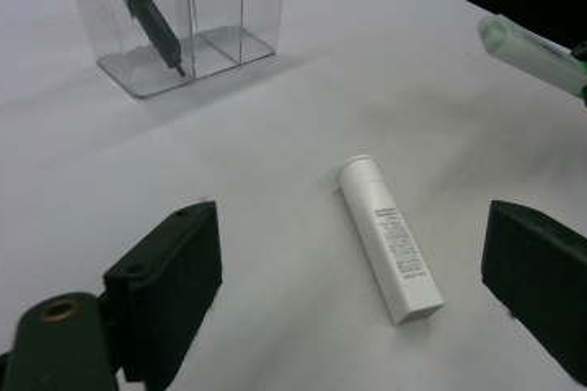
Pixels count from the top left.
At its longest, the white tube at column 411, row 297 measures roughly 89 millimeters.
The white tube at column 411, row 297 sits 154 millimeters from the camera.
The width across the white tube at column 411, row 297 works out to 23 millimeters.
